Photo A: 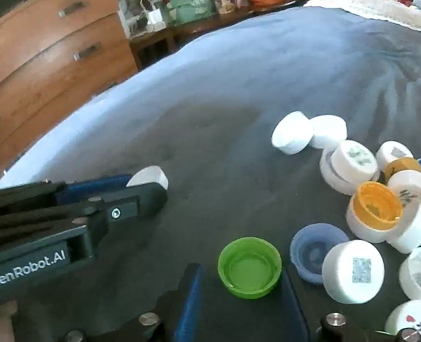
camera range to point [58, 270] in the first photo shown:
7.5 cm.
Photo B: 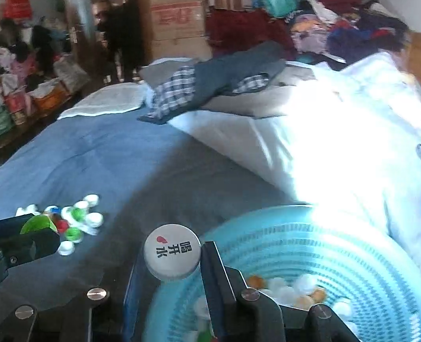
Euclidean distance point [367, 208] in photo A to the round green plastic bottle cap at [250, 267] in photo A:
6.9 cm.
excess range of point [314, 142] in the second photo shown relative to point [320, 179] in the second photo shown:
8.8 cm.
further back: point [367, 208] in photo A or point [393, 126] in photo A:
Point [393, 126] in photo A.
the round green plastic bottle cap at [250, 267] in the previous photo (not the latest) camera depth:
11.7 cm.
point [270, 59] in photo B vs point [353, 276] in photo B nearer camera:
Point [353, 276] in photo B.
